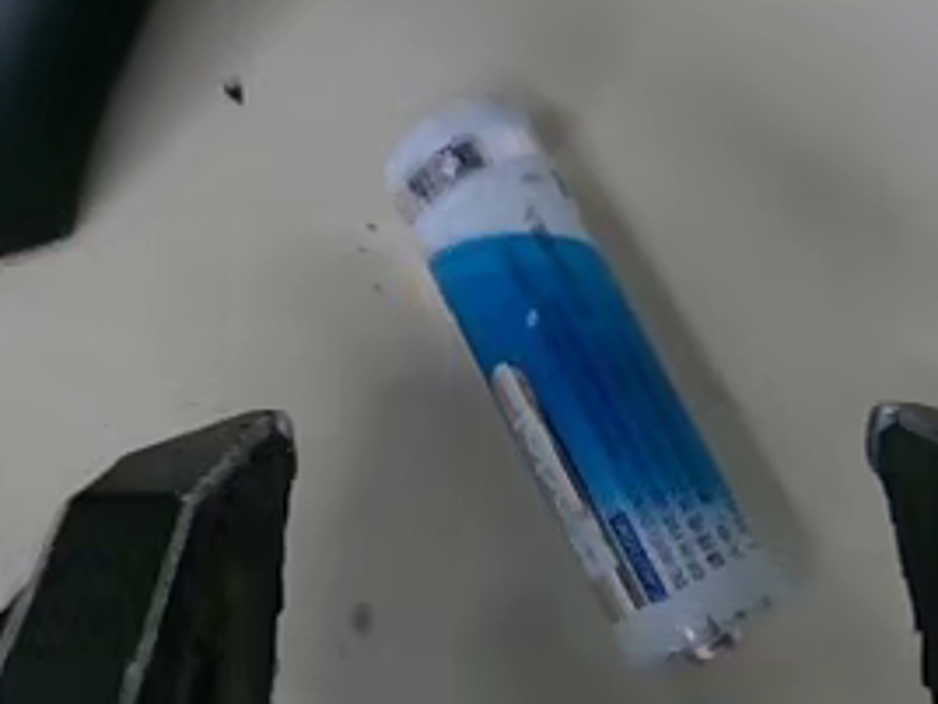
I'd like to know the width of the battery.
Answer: about 0.014 metres
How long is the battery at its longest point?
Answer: about 0.052 metres
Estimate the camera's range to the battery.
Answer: about 0.111 metres
